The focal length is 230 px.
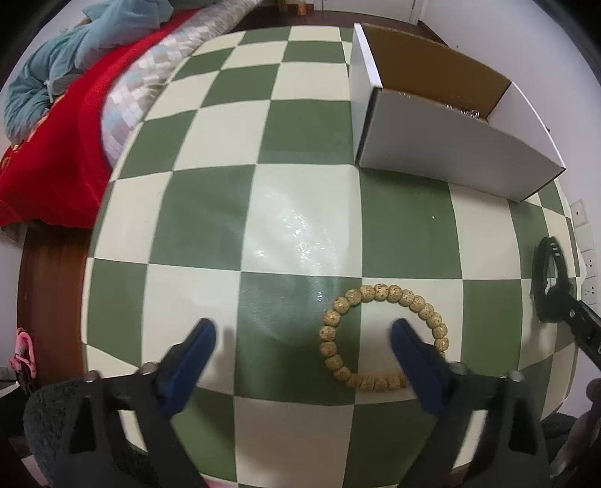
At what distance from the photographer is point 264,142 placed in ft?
0.541

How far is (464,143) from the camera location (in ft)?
0.351

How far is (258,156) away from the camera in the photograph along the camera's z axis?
162 millimetres

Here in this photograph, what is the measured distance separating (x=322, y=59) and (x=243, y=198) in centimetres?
20.8

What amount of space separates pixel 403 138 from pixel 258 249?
115 millimetres

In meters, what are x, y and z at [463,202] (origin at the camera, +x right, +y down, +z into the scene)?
(0.129, -0.042, 0.148)

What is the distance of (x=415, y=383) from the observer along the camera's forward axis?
78 millimetres

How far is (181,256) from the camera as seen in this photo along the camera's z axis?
0.144 meters

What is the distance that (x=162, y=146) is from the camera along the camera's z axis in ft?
0.564

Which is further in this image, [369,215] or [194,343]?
[369,215]

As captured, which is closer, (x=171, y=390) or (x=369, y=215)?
(x=171, y=390)

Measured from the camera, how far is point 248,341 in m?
0.130

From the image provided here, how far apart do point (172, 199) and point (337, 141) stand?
0.137 m

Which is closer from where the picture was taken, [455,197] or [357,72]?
[357,72]

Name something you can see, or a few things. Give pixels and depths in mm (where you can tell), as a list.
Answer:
- whole bead bracelet (383, 336)
- green-and-cream checked worktop (301, 233): 145 mm

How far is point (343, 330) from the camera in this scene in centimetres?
12.9

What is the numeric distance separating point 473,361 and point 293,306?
0.449ft

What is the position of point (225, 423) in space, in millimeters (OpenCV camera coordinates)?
(-50, 111, 115)
